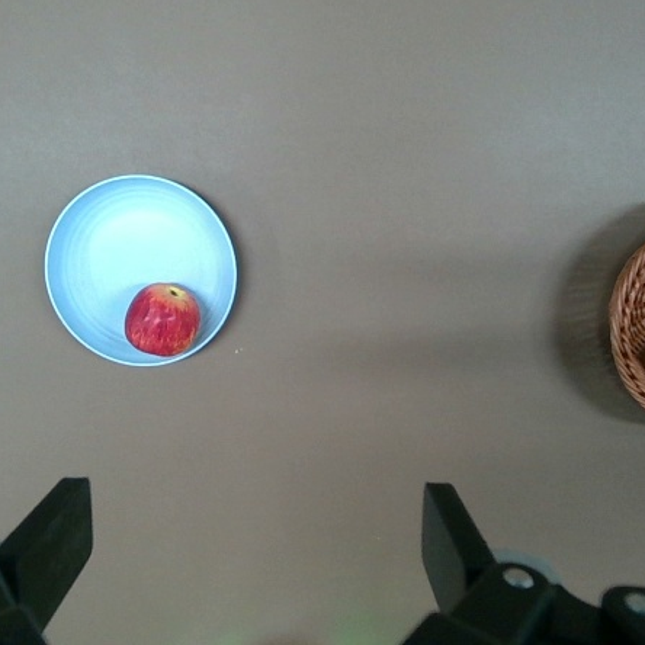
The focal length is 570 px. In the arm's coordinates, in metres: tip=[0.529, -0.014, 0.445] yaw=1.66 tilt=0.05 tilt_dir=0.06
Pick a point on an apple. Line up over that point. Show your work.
Apple: at (161, 321)
Where the gripper would land: (285, 302)
Offset right in the image ≈ -0.119 m
Offset up in the image ≈ -0.007 m
Image right, in the arm's axes = (cos(yaw), sin(yaw)) = (cos(1.66), sin(1.66)) = (-0.089, 0.996)
Image up, in the arm's axes = (-sin(yaw), cos(yaw)) = (-0.996, -0.089)
Move = offset right × image right + offset up × image up = -0.119 × (-0.089, 0.996) + (-0.007) × (-0.996, -0.089) = (0.018, -0.118) m
New position = tip + move = (0.529, -0.014) + (0.018, -0.118) = (0.547, -0.132) m
Distance to move = √(0.018² + (-0.118)²) = 0.119 m
Already lined up (within 0.02 m)? 0.119 ≥ 0.02, so no
